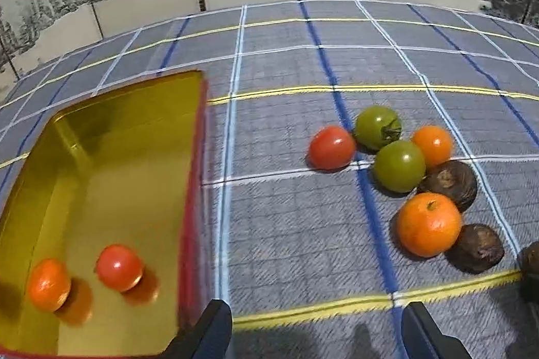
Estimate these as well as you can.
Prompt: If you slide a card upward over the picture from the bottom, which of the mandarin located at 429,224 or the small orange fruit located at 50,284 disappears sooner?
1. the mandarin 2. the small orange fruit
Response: 2

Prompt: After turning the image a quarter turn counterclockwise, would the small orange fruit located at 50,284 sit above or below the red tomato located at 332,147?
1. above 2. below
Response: 2

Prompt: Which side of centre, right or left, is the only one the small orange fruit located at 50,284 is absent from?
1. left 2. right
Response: 2

